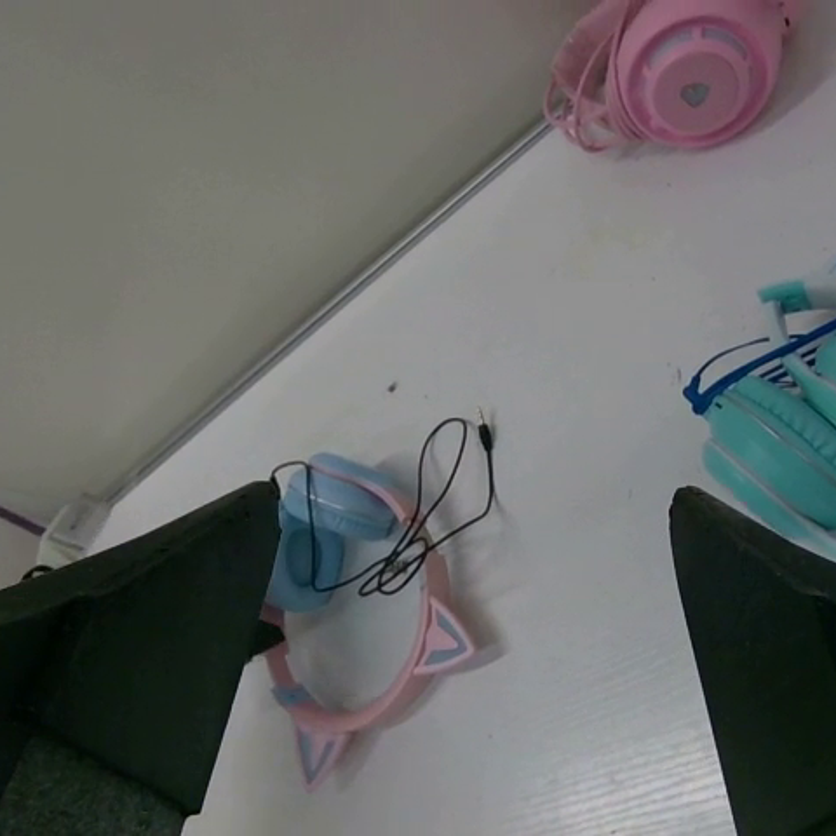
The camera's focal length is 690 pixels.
If the camera turned away from the light-blue ear cup at x=770, y=436 by mistake, from which edge of the view would the light-blue ear cup at x=770, y=436 leave, left or right?
=> right
When the gripper slides sideways to push the light-blue ear cup at x=770, y=436, which side of the gripper trails, right or left, from the camera's view?
=> left
If a spotlight crossed the photo starting at the left edge, would it light the headphones at x=678, y=74 before or after lighting the centre?
=> after
